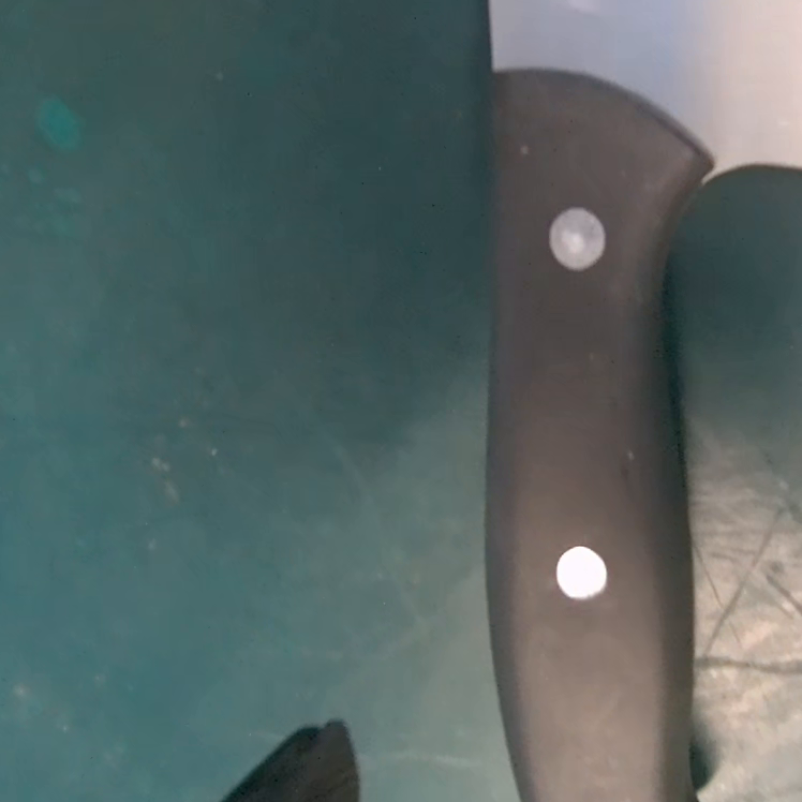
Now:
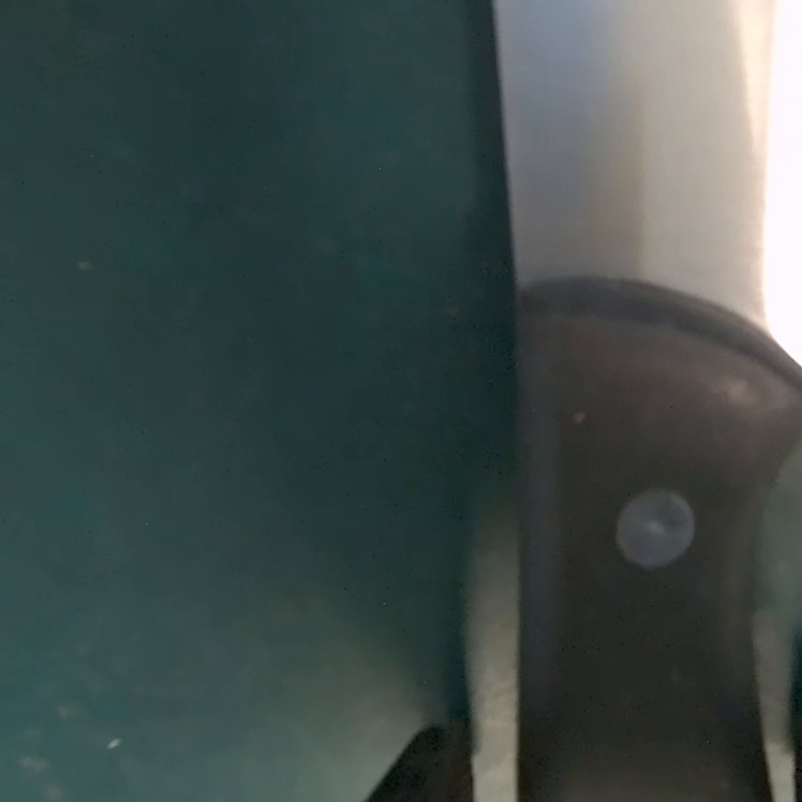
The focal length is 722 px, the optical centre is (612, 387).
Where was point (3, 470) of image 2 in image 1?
[157, 232]
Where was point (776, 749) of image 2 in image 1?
[704, 479]
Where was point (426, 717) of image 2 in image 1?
[433, 446]
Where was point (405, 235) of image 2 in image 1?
[429, 59]
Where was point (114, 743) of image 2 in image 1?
[214, 452]
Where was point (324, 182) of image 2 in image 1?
[376, 21]
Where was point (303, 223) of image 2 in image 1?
[361, 51]
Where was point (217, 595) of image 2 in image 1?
[290, 336]
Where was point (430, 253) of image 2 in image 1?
[446, 73]
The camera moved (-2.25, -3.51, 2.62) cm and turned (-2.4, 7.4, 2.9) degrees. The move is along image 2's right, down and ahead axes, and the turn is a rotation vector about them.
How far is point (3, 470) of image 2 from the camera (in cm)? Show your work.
Same point in image 1: (157, 232)
Lens distortion: small, but non-square pixels can throw off triangulation
Depth ~ 8.7 cm
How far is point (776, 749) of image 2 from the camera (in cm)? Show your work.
Same point in image 1: (704, 479)
Lens distortion: small, but non-square pixels can throw off triangulation
Depth ~ 9.7 cm
